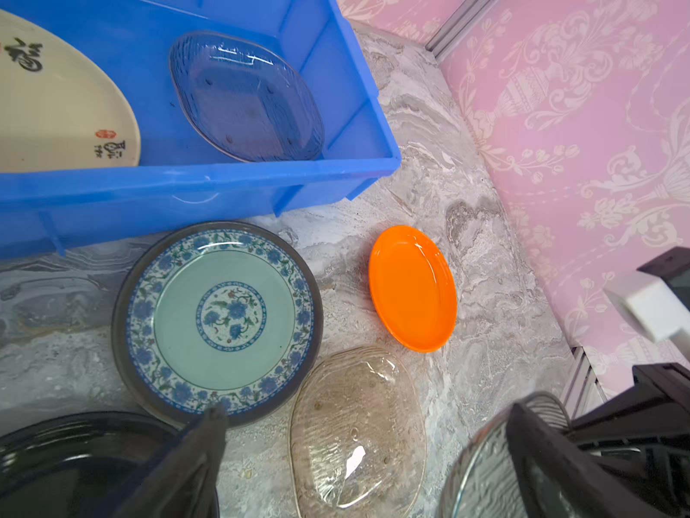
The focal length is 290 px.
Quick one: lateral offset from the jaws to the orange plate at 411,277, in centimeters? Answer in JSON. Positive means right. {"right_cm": 5.9}
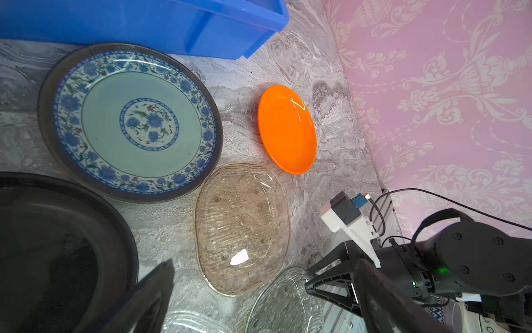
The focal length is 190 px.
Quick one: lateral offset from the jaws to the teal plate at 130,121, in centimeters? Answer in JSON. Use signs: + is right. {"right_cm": -13.2}
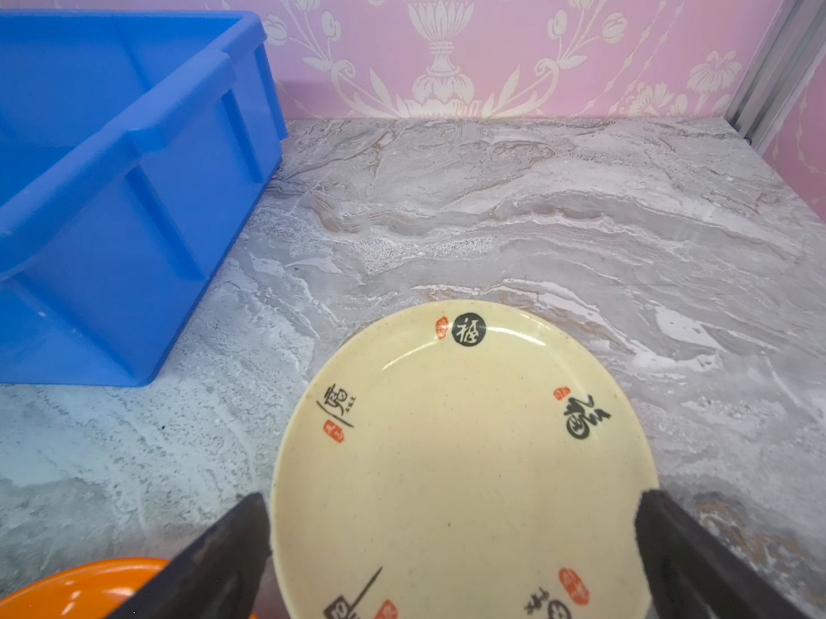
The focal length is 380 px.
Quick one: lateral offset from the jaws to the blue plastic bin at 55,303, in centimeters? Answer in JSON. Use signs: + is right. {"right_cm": -14.8}
